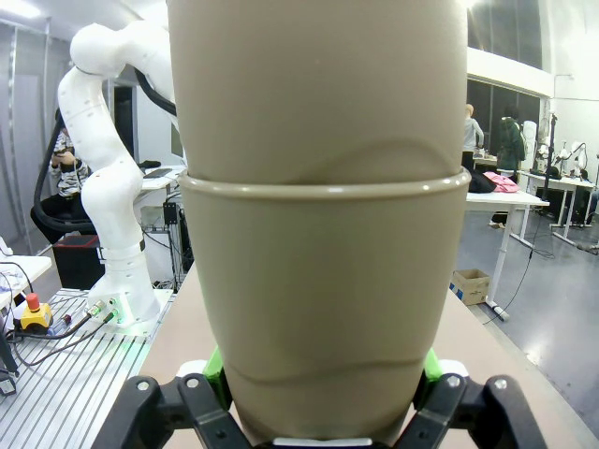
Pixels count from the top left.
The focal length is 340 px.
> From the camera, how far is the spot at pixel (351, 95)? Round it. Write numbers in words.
Six centimetres
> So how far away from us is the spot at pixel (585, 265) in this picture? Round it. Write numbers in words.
Two hundred ninety-two centimetres
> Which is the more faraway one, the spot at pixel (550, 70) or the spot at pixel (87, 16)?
The spot at pixel (550, 70)
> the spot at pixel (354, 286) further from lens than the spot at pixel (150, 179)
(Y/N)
N
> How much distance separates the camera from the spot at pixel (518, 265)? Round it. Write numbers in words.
Two hundred ninety-seven centimetres
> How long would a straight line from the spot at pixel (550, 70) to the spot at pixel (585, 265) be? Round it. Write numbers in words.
Three hundred seventy-five centimetres
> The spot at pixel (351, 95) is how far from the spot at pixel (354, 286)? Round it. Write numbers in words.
Four centimetres
